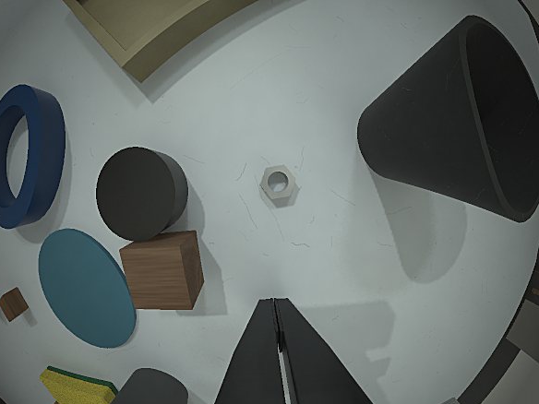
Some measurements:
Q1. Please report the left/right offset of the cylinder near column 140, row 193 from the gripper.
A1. 65mm left

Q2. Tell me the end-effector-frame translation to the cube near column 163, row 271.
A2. 52mm left, 36mm up, 31mm back

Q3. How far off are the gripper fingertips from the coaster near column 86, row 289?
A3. Roughly 131mm

